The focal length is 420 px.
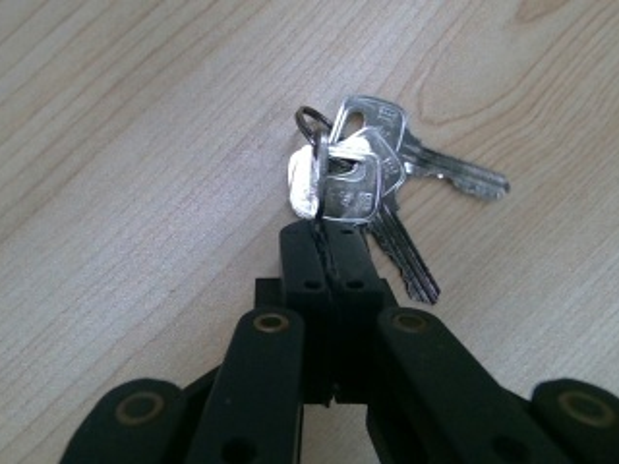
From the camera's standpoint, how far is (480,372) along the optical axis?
6.3cm

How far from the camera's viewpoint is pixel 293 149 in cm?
11.9

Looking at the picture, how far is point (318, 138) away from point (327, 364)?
6.3 cm

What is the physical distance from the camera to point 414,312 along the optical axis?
0.08 meters

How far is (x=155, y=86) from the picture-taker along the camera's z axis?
116 millimetres

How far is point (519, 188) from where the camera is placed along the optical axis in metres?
0.12

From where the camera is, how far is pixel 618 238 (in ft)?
0.41

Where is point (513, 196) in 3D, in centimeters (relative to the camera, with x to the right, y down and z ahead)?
(5.8, -1.0, 12.4)

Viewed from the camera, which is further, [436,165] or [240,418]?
[436,165]

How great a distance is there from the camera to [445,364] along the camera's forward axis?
0.07 metres

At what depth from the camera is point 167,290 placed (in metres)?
0.11

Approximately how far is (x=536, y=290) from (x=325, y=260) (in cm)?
7.0

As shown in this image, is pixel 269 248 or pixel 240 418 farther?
pixel 269 248

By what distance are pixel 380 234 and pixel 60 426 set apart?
0.10 meters

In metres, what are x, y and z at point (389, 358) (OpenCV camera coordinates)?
(0.013, 0.021, 0.070)

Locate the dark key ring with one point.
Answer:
(310,120)

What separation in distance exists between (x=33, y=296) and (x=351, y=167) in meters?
0.09

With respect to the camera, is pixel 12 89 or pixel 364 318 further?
pixel 12 89
